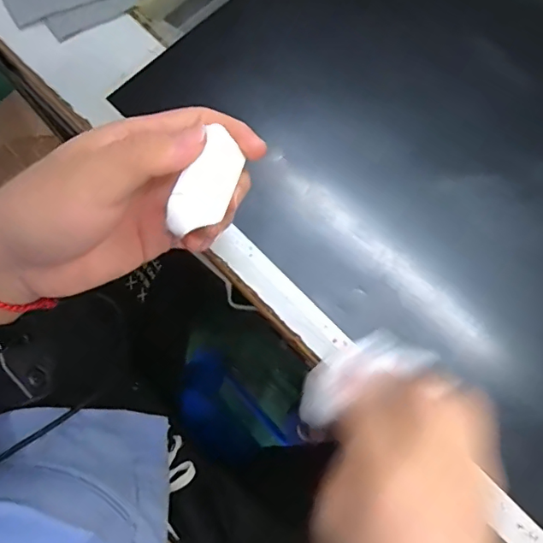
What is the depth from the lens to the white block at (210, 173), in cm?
22.8
